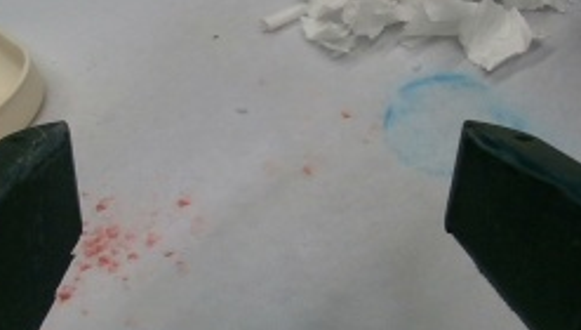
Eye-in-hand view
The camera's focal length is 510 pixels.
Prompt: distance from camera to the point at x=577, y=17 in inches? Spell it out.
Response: eight inches

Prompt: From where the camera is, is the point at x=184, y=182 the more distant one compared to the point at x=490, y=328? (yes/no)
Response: yes

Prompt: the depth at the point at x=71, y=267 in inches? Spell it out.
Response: seven inches

